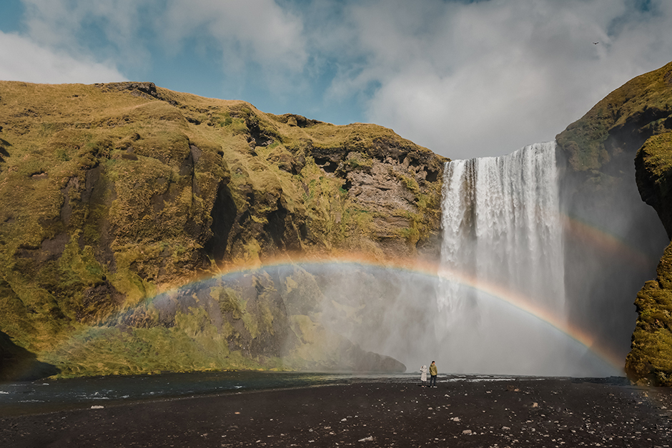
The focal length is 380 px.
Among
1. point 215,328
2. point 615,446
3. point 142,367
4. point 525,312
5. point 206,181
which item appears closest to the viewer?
point 615,446

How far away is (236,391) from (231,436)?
36.2ft

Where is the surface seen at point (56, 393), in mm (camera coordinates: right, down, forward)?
(-15242, 9251, 20547)

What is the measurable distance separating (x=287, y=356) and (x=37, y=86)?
49.0m

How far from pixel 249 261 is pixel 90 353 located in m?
19.1

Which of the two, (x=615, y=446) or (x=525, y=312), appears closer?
(x=615, y=446)

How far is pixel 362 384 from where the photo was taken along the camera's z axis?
962 inches

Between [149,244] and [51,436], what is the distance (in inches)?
1032

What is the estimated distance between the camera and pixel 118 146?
4012 cm

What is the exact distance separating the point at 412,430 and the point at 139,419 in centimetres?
1028

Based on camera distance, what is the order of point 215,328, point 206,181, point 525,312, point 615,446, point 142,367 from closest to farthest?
1. point 615,446
2. point 142,367
3. point 215,328
4. point 206,181
5. point 525,312

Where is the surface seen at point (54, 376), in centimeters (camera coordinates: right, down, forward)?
(-1925, 1042, 2575)

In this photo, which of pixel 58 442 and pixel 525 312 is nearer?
pixel 58 442

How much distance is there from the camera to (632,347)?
21.2 meters

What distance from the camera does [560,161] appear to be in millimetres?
48969

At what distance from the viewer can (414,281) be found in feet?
195

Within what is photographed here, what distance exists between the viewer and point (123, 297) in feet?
108

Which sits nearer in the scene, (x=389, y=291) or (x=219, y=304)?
(x=219, y=304)

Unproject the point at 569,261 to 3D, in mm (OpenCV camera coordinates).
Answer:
(29229, 4745, 47125)

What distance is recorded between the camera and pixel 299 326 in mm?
45438

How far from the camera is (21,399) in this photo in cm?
1881

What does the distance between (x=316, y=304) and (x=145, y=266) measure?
2240 centimetres

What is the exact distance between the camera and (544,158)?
165 ft
